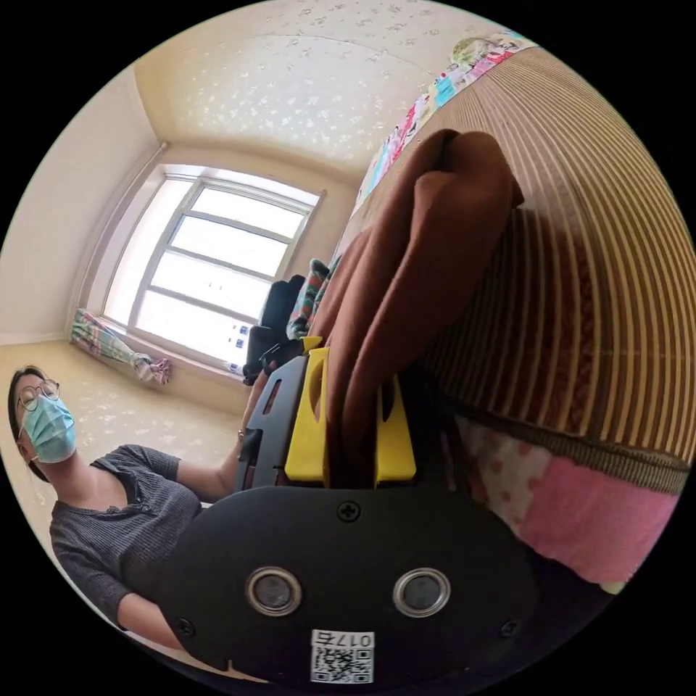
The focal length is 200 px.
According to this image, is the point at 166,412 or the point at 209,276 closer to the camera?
the point at 166,412

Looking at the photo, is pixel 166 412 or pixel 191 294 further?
pixel 191 294

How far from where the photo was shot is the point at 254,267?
1.534 metres

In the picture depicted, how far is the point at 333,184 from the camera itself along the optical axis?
143.5cm

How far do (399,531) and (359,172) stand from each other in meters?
2.019

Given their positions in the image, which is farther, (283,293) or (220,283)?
(220,283)

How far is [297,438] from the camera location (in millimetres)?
69

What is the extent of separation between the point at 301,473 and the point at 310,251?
1671 mm

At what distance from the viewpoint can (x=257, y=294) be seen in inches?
61.23

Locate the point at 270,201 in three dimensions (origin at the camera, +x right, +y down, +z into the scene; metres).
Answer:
(-0.709, -1.436, 1.508)

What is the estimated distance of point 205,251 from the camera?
4.610ft

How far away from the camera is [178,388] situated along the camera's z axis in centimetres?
127.3

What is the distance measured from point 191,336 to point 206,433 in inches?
33.74

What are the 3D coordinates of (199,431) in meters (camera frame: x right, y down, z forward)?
(-0.920, 0.478, 1.034)

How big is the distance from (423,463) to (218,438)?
138.7 cm

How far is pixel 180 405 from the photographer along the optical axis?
46.18 inches

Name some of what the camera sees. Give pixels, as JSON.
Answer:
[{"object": "mat", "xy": [594, 290]}, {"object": "pants", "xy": [428, 254]}]

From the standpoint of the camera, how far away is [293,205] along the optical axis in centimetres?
155.4
